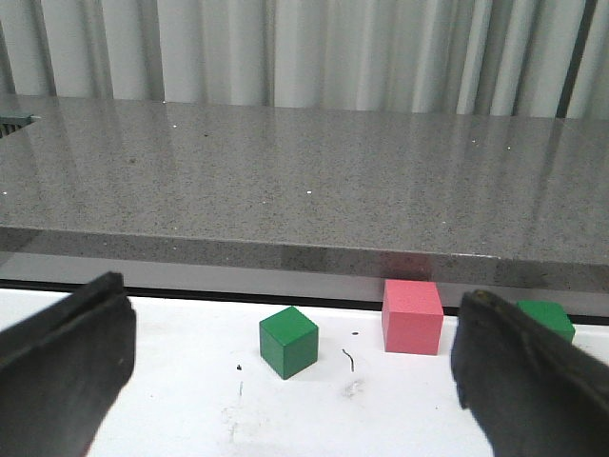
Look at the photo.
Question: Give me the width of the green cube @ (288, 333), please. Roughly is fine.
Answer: 7 centimetres.

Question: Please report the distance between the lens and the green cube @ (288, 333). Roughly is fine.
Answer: 50 centimetres.

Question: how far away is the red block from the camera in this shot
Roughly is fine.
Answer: 52 centimetres.

